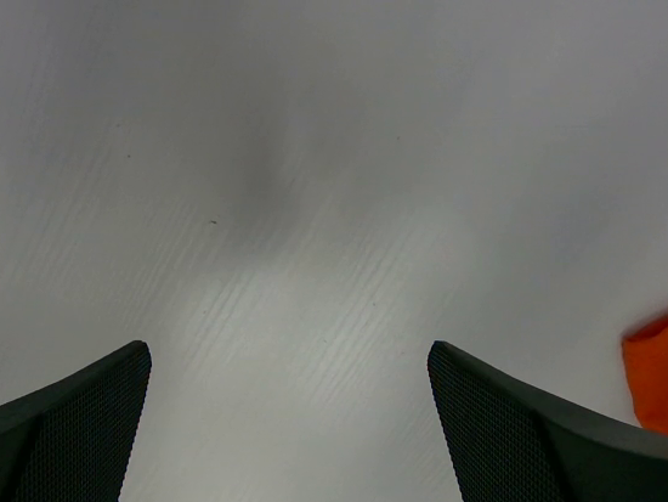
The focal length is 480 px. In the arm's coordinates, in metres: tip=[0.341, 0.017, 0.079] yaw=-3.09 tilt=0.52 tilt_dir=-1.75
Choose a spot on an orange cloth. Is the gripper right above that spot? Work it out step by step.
Orange cloth: pixel (655, 349)
Going straight down, the gripper lands at: (269, 282)
Offset right in the picture ≈ 0.204 m
Offset up in the picture ≈ -0.047 m
Picture right, in the arm's axes = (cos(yaw), sin(yaw)) = (cos(-3.09), sin(-3.09)) = (-0.999, -0.052)
Picture up, in the arm's axes = (-sin(yaw), cos(yaw)) = (0.052, -0.999)
Move = offset right × picture right + offset up × picture up = 0.204 × (-0.999, -0.052) + (-0.047) × (0.052, -0.999) = (-0.206, 0.036) m
Goal = tip + move = (0.341, 0.017) + (-0.206, 0.036) = (0.135, 0.053) m
Distance to move = √((-0.206)² + 0.036²) = 0.209 m
Lined up (within 0.02 m)? 0.209 ≥ 0.02, so no
